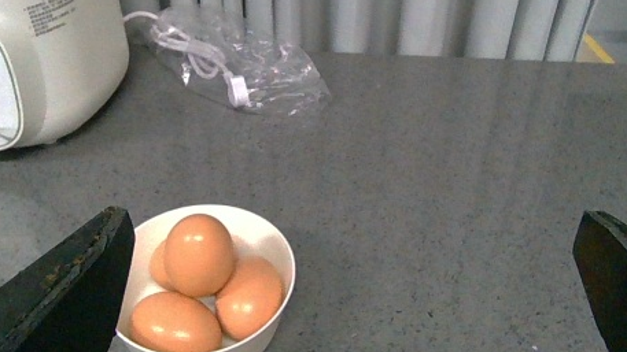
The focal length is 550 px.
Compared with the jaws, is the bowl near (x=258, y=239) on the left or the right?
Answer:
Left.
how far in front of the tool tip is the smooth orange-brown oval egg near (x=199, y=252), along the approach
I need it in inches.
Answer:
6.1 in.
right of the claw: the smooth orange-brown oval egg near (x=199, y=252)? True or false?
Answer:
False.
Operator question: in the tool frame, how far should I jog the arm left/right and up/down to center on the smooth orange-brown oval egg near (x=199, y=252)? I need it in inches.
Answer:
Left by 2.6 in; down by 6.5 in.
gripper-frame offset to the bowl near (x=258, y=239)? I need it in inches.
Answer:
Left by 1.5 in; down by 8.0 in; forward by 8.1 in.
